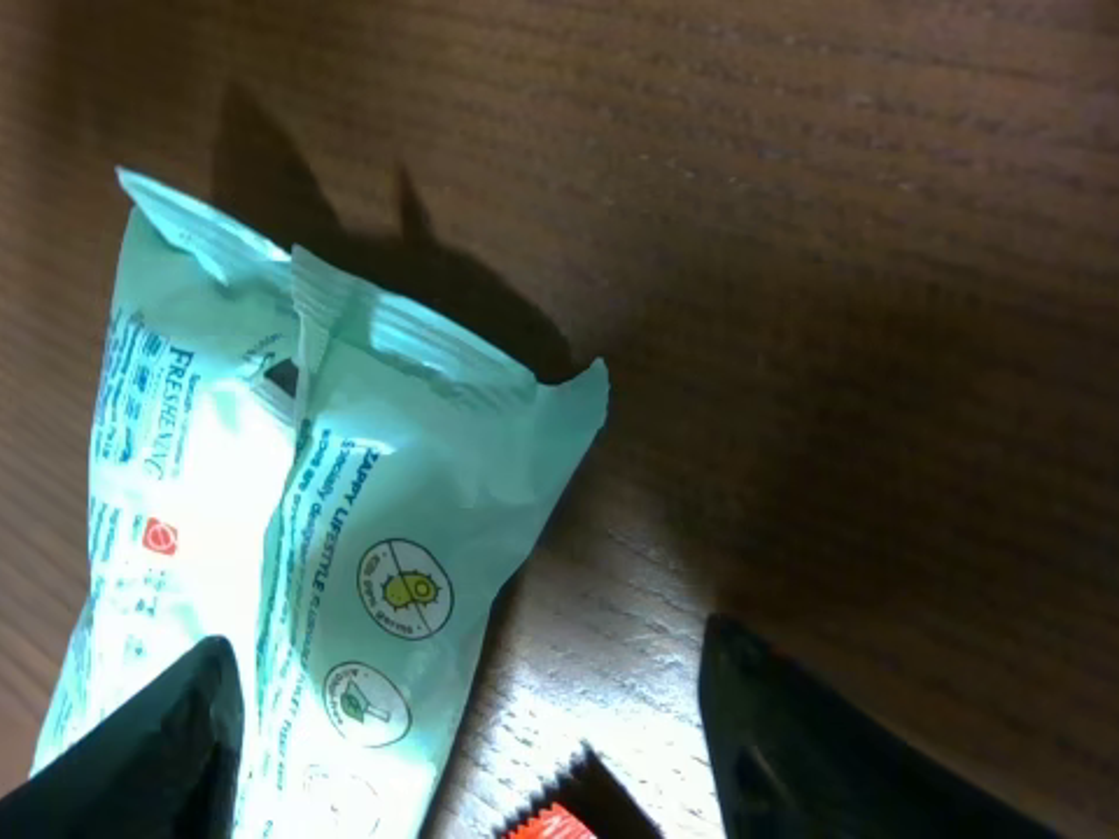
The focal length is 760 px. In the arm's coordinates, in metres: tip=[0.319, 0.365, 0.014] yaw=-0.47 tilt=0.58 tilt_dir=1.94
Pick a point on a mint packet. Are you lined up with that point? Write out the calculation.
Mint packet: at (306, 581)
Spot straight below the gripper: (451, 693)
Offset right in the image ≈ -0.017 m
Offset up in the image ≈ 0.014 m
Image right, in the arm's axes = (cos(yaw), sin(yaw)) = (cos(-0.47), sin(-0.47)) = (0.892, -0.453)
Image up, in the arm's axes = (-sin(yaw), cos(yaw)) = (0.453, 0.892)
Move = offset right × image right + offset up × image up = -0.017 × (0.892, -0.453) + 0.014 × (0.453, 0.892) = (-0.009, 0.020) m
Goal = tip + move = (0.319, 0.365) + (-0.009, 0.020) = (0.310, 0.385) m
Distance to move = √((-0.009)² + 0.020²) = 0.022 m
Lined up (within 0.02 m)? 0.022 ≥ 0.02, so no
